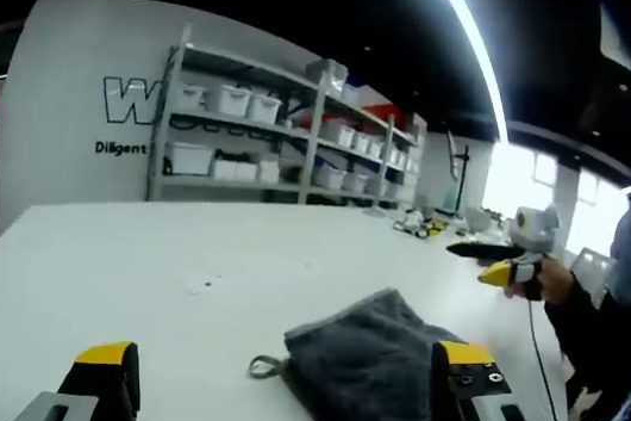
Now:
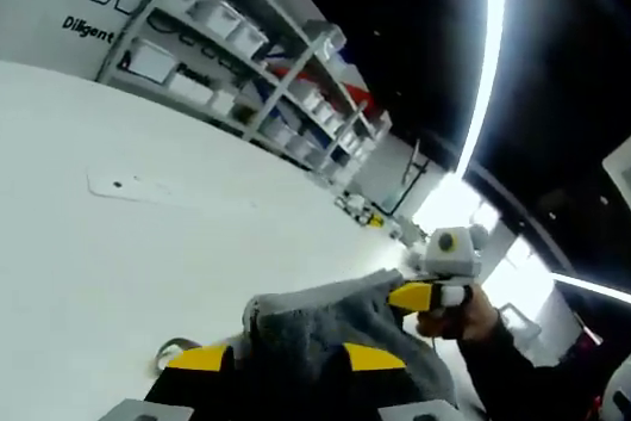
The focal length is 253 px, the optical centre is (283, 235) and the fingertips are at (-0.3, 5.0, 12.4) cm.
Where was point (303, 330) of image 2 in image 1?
[321, 340]
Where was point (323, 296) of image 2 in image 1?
[339, 310]
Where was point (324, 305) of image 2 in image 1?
[335, 321]
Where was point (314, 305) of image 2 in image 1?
[331, 322]
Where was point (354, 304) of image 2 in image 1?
[357, 315]
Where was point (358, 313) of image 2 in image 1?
[361, 318]
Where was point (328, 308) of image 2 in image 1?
[337, 322]
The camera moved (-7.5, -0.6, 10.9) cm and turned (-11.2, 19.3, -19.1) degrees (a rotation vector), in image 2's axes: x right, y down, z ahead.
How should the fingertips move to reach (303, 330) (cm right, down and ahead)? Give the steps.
Match in image 1: (321, 340)
Lens distortion: small
Without the rotation = (321, 340) rotated by (11.2, -19.3, 19.1) degrees = (209, 280)
Disparity in x = 209 - 303 = -94 px
Pixels from centre = 209 - 283 = -74 px
Depth = (focal length · move right - pixels from centre · move ahead) / disparity = (253 · (-7.5) - (-74) · 10.9) / (-94) = (-1897.5 - (-806.6)) / (-94) = -1090.9 / (-94) = 11.6 cm
Right of the camera ≈ 1.0 cm
Down from the camera ≈ 4.6 cm
From the fingertips = (right, down, depth) - fingertips = (1.0, 4.6, 11.6) - (-0.3, 5.0, 12.4) = (1.3, -0.4, -0.8) cm
Is that point where the fingertips would close? yes
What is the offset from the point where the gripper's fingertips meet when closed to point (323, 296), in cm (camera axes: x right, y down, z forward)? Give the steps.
Match in image 1: (339, 310)
Lens distortion: small
Without the rotation = (339, 310) rotated by (11.2, -19.3, 19.1) degrees = (235, 258)
Disparity in x = 235 - 323 = -88 px
Pixels from centre = 235 - 283 = -48 px
Depth = (focal length · move right - pixels from centre · move ahead) / disparity = (253 · (-7.5) - (-48) · 10.9) / (-88) = (-1897.5 - (-523.2)) / (-88) = -1374.3 / (-88) = 15.6 cm
Right of the camera = (x - centre x) · depth / focal length = (323 - 283) · 15.6 / 253 = 2.5 cm
Down from the camera = (y - centre y) · depth / focal length = (296 - 235) · 15.6 / 253 = 3.8 cm
From the fingertips = (right, down, depth) - fingertips = (2.5, 3.8, 15.6) - (-0.3, 5.0, 12.4) = (2.8, -1.2, 3.2) cm
Is that point where the fingertips would close? no
